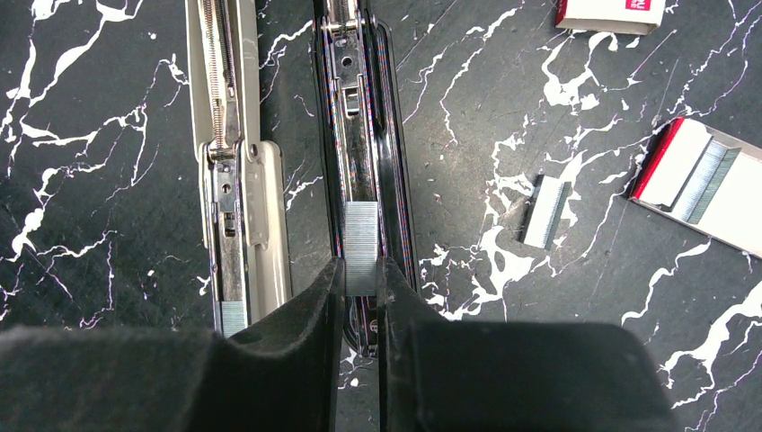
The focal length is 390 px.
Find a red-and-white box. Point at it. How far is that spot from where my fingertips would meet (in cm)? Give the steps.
Where the fingertips would meet: at (361, 266), depth ≈ 14.9 cm
Red-and-white box: at (631, 17), depth ≈ 15.8 cm
Ahead = object depth - fingertip depth = 15.8 - 14.9 = 0.9 cm
Right of the fingertips ≈ 11.0 cm
Down from the fingertips ≈ -10.1 cm
Total distance = √(ahead² + right² + down²) = √(0.9² + 11.0² + (-10.1)²) = 15.0 cm
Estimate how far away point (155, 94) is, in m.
0.193
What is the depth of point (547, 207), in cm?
17.9
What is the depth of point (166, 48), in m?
0.190
